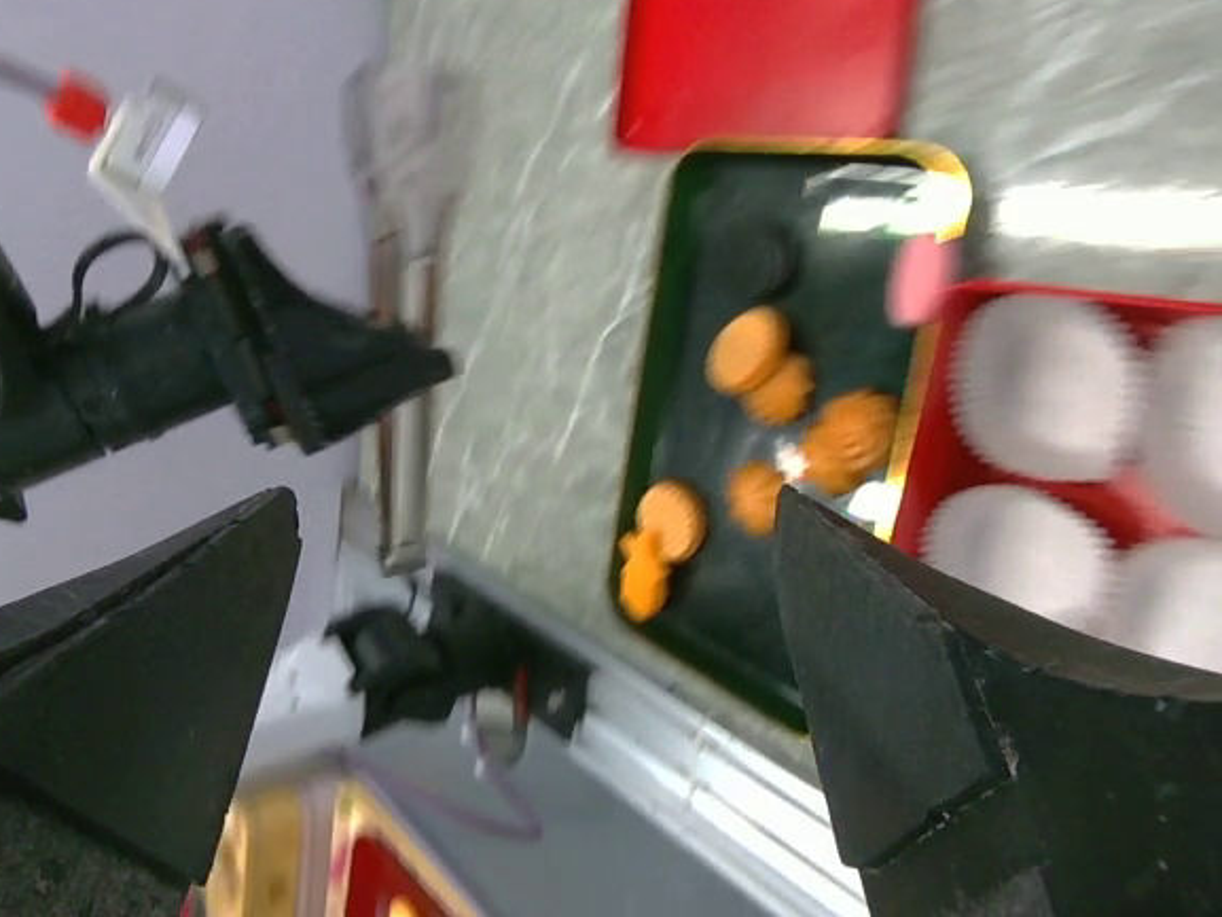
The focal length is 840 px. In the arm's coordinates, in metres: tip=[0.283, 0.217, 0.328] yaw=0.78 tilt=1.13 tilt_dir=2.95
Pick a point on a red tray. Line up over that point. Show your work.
Red tray: at (941, 471)
Going straight down, the gripper lands at: (1109, 435)
Gap right in the image: about -0.062 m
Gap up in the image: about -0.019 m
Image right, in the arm's axes = (cos(yaw), sin(yaw)) = (cos(0.78), sin(0.78)) = (0.711, 0.703)
Image up, in the arm's axes = (-sin(yaw), cos(yaw)) = (-0.703, 0.711)
Move = gap right * image right + gap up * image up = -0.062 * (0.711, 0.703) + (-0.019) * (-0.703, 0.711) = (-0.031, -0.057) m
Goal = tip + move = (0.283, 0.217) + (-0.031, -0.057) = (0.252, 0.160) m
Distance to move = sqrt((-0.031)^2 + (-0.057)^2) = 0.065 m
Already lined up (within 0.02 m)? 0.065 >= 0.02, so no
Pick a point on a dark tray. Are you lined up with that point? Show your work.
Dark tray: at (729, 198)
Going straight down, the gripper lands at: (1109, 435)
Gap right in the image: about -0.205 m
Gap up in the image: about 0.130 m
Image right, in the arm's axes = (cos(yaw), sin(yaw)) = (cos(0.78), sin(0.78)) = (0.711, 0.703)
Image up, in the arm's axes = (-sin(yaw), cos(yaw)) = (-0.703, 0.711)
Move = gap right * image right + gap up * image up = -0.205 * (0.711, 0.703) + 0.130 * (-0.703, 0.711) = (-0.237, -0.052) m
Goal = tip + move = (0.283, 0.217) + (-0.237, -0.052) = (0.046, 0.165) m
Distance to move = sqrt((-0.237)^2 + (-0.052)^2) = 0.243 m
Lined up (within 0.02 m)? 0.243 >= 0.02, so no
